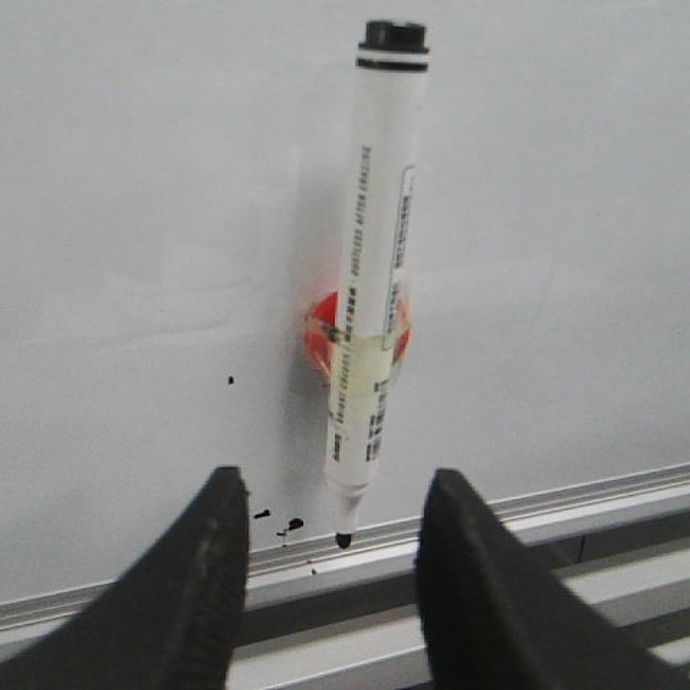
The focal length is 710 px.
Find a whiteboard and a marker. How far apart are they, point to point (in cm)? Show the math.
Whiteboard: pixel (111, 176), depth ≈ 16.0 cm
Marker: pixel (391, 61), depth ≈ 14.5 cm
Gap across the image ≈ 6.5 cm
Depth gap = 16.0 - 14.5 = 1.5 cm
Straight-line distance = sqrt(gap across the image^2 + depth gap^2) = sqrt(6.5^2 + 1.5^2) = 6.7 cm
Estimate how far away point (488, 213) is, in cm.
19.6
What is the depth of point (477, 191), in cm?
19.2
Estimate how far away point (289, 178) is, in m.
0.173
